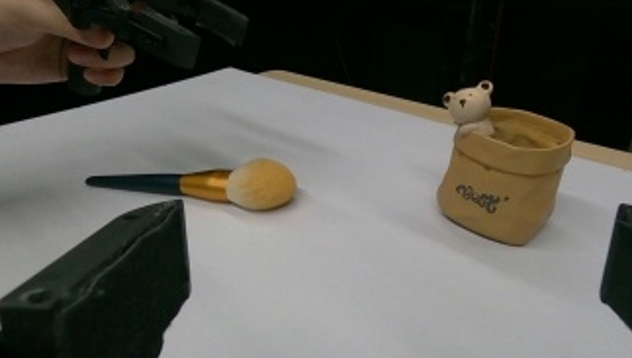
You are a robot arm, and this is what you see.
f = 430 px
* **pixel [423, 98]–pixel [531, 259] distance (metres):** 1.298
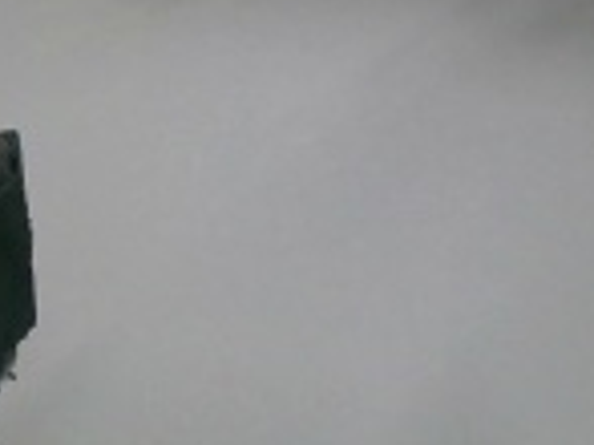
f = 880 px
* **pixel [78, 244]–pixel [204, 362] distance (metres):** 0.054
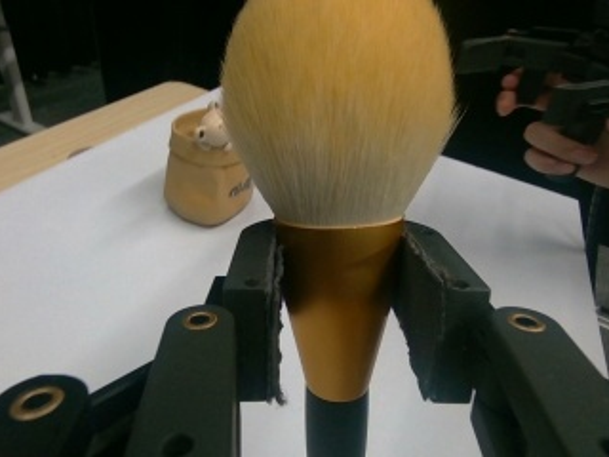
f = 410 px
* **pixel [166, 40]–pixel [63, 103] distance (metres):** 0.792
